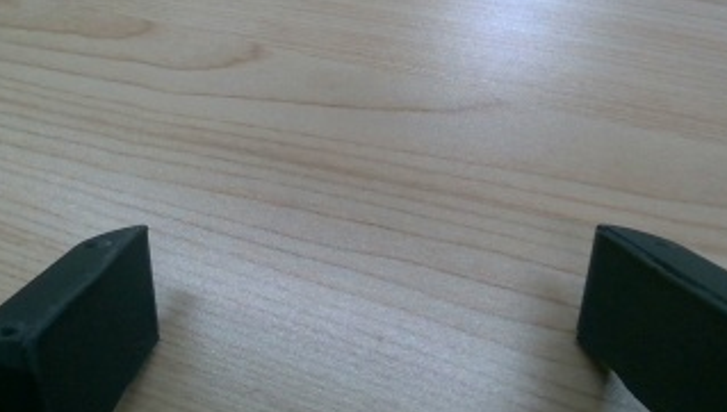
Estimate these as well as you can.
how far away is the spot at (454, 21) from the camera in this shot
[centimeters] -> 14.7 cm
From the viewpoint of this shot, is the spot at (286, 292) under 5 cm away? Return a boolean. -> False
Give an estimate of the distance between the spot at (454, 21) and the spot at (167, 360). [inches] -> 4.7 in
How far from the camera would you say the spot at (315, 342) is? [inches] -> 4.0 in
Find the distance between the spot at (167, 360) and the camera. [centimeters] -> 9.7 cm
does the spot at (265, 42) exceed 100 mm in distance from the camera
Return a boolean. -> True
